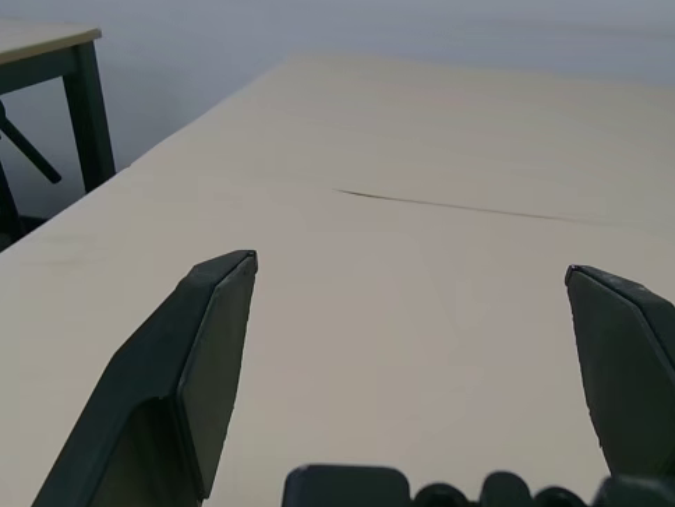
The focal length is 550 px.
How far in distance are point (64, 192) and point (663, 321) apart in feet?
6.13

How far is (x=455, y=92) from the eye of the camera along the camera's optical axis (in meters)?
0.69

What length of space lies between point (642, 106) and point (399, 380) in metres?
0.56

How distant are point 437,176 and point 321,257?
0.16m

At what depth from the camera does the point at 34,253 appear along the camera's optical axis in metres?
0.35

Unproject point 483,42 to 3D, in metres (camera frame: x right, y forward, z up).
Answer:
(0.265, 0.987, 0.384)

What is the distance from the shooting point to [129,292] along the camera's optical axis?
12.34 inches

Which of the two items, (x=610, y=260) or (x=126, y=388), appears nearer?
(x=126, y=388)

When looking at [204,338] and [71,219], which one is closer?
[204,338]

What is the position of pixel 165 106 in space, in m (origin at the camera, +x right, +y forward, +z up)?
(-0.433, 1.424, 0.370)

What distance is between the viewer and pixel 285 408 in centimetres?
23.5

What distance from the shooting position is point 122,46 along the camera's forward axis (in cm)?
137.1

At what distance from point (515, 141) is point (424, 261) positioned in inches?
9.92

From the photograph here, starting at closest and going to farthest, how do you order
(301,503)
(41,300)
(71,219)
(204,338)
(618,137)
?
(301,503) → (204,338) → (41,300) → (71,219) → (618,137)

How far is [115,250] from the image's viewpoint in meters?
0.36

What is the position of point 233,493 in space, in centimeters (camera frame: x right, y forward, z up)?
(-3.7, 20.0, -8.7)

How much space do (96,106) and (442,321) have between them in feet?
3.38

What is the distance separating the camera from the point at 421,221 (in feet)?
1.27

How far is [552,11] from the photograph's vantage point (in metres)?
0.92

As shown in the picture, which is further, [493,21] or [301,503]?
[493,21]

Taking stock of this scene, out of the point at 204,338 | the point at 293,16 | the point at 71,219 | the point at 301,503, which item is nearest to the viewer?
the point at 301,503

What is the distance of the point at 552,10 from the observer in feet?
3.00
